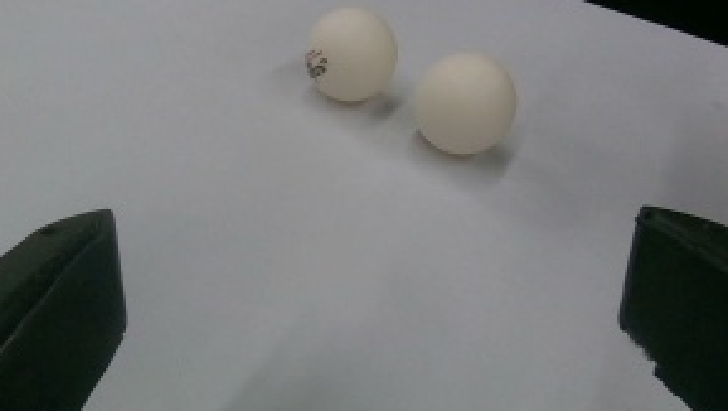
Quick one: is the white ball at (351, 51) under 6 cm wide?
yep

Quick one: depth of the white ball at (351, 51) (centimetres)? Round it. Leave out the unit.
22

